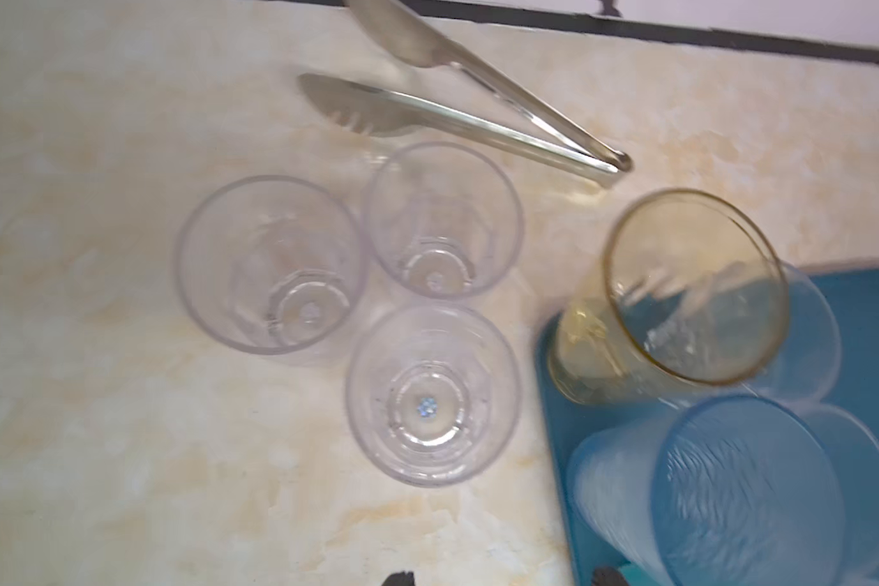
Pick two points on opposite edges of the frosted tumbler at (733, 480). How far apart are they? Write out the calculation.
Actual size ≈ 8.2 cm
Endpoints: (659, 581), (786, 409)
Size in the image = √((786 − 659)² + (581 − 409)²) = 214 px
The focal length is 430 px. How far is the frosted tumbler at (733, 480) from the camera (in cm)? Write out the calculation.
Depth = focal length × actual size ÷ size in the image = 430 × 8.2 ÷ 214 = 16.5 cm
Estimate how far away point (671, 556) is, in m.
0.156
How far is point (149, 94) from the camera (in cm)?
29.1
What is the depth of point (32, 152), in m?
0.269
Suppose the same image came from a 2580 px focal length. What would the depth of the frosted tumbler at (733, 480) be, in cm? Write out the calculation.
Depth = focal length × actual size ÷ size in the image = 2580 × 8.2 ÷ 214 = 98.9 cm
